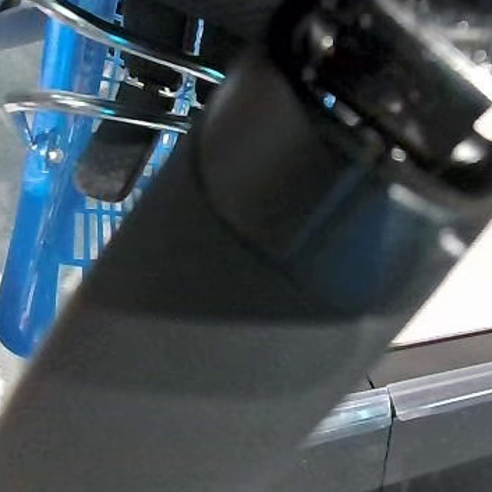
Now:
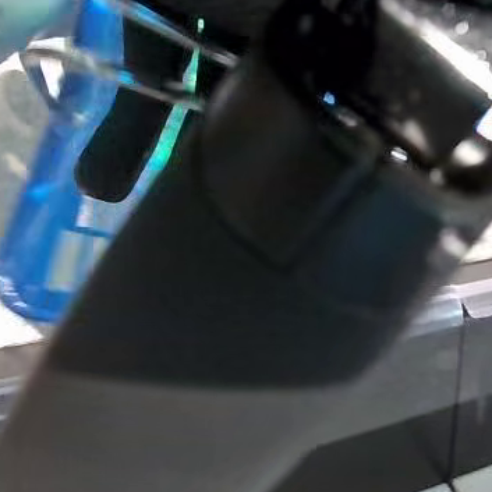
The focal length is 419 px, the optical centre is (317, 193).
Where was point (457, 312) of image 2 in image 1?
[386, 414]
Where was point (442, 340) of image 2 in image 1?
[371, 438]
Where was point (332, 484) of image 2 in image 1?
out of view
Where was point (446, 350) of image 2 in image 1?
[375, 445]
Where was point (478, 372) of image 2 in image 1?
[404, 461]
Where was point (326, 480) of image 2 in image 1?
out of view
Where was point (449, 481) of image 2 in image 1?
out of view
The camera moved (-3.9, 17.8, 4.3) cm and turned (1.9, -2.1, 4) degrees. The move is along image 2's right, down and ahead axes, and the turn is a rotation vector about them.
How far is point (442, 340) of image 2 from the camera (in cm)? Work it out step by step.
In image 1: (371, 438)
Lens distortion: small
Without the rotation = (371, 438) rotated by (-1.9, 2.1, -4) degrees = (406, 454)
Parallax in y = 454 - 340 = 114 px
Pixels from centre = 454 - 193 = 261 px
Depth = (focal length × move down - pixels from centre × move ahead) / parallax = (419 × 17.8 - 261 × 4.3) / 114 = (7458.2 - 1122.3) / 114 = 6335.9 / 114 = 55.6 cm
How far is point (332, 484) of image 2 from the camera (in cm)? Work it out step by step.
In image 1: out of view, so can't triangulate
Estimated depth ≈ 58.6 cm
